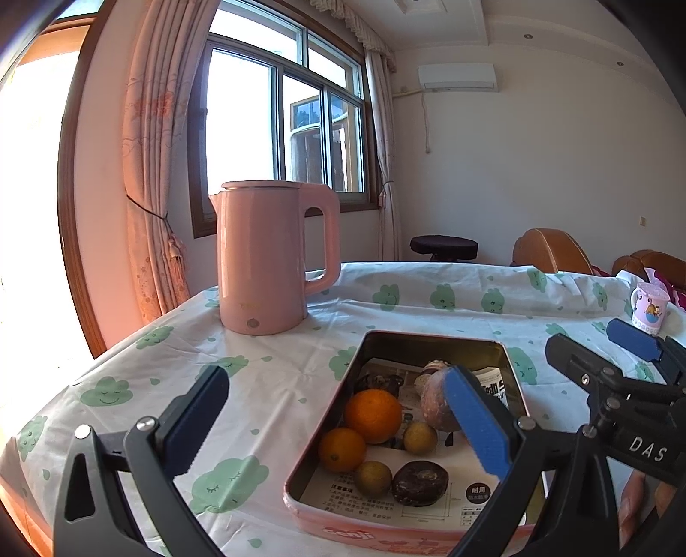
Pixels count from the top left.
[INFO] width of the pink kettle seen at (266,262) in scene: 182 millimetres
[INFO] farther target (the dull pinkish-brown fruit seen at (435,403), the dark brown round fruit seen at (420,482)): the dull pinkish-brown fruit
[INFO] the dull pinkish-brown fruit seen at (435,403) distance from the dark brown round fruit seen at (420,482): 56 millimetres
[INFO] depth reading for the pink kettle seen at (266,262): 343 millimetres
